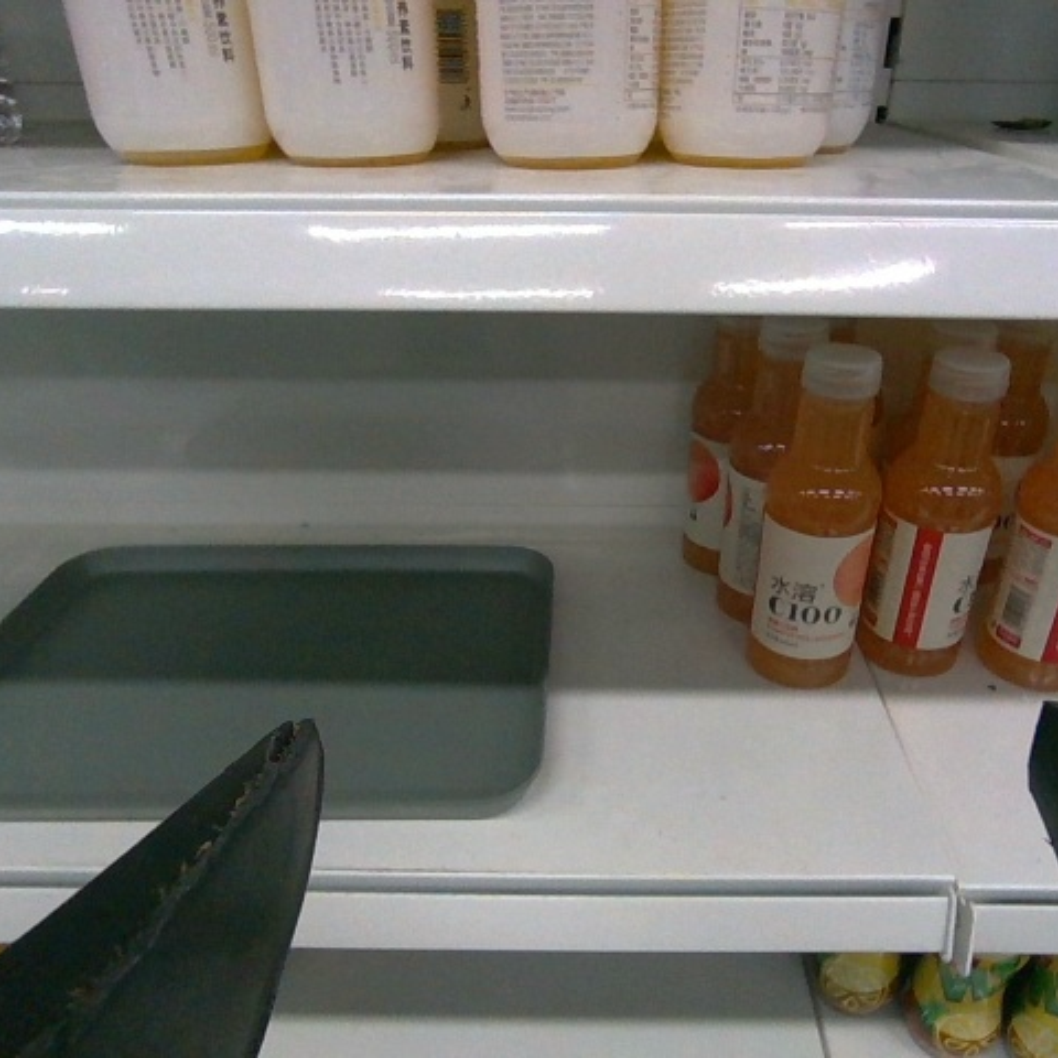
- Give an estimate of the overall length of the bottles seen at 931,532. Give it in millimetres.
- 196 millimetres end to end.
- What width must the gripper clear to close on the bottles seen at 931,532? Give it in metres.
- 0.06 metres, roughly.
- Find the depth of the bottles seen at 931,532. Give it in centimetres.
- Around 48 centimetres.
